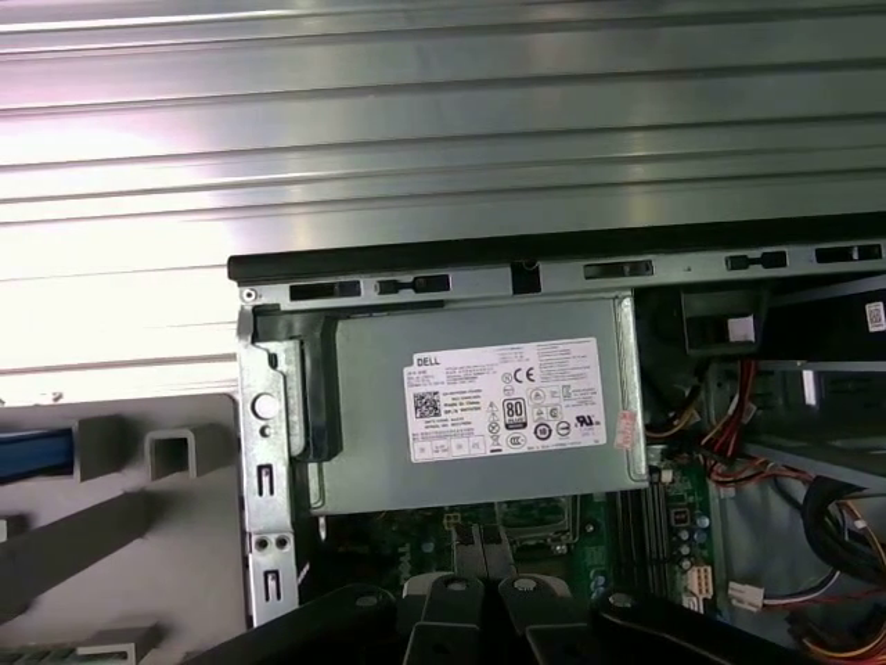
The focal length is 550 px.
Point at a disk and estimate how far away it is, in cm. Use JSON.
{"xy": [32, 453], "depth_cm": 29.7}
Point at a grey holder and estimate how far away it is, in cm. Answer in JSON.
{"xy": [86, 538], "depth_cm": 29.9}
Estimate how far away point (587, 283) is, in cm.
21.0
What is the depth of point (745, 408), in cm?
31.5
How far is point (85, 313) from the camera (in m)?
0.374
